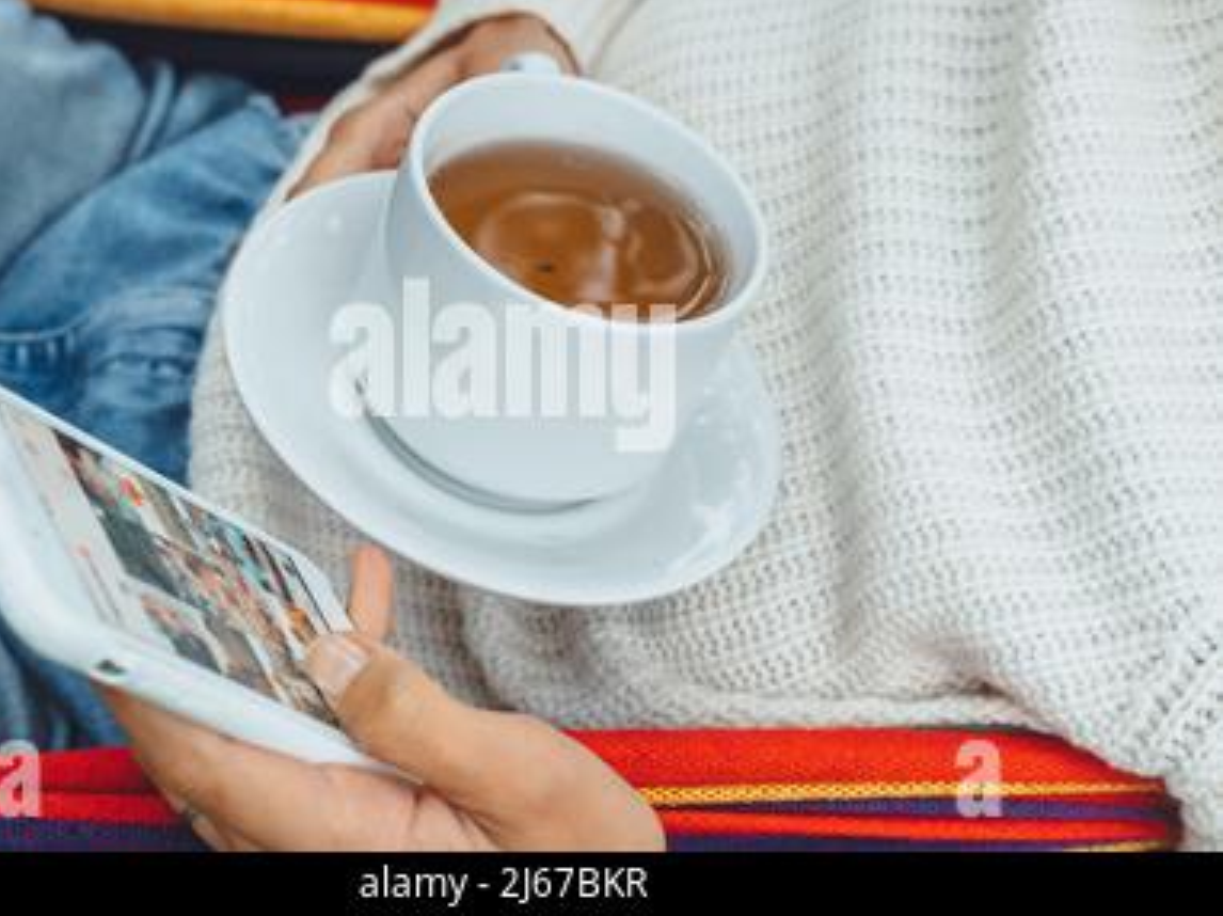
Taking depth into account, the spot at x=501, y=155 and the white smartphone at pixel x=129, y=568 are 16 centimeters apart.
The depth of the white saucer at pixel x=443, y=520 is 63 centimeters.
In the real scene, the spot at x=369, y=193 and the white teacup at pixel x=475, y=302 are separated by 11 centimeters, point to point.
Out of the white teacup at pixel x=475, y=302 and the spot at x=369, y=193, the one further from the camera is the spot at x=369, y=193.
The white smartphone at pixel x=129, y=568 appears at a camera distance of 56 centimeters.
The spot at x=501, y=155 sits 65 centimeters from the camera.
From the viewpoint of this photo, the spot at x=440, y=632 is 72 centimeters away.
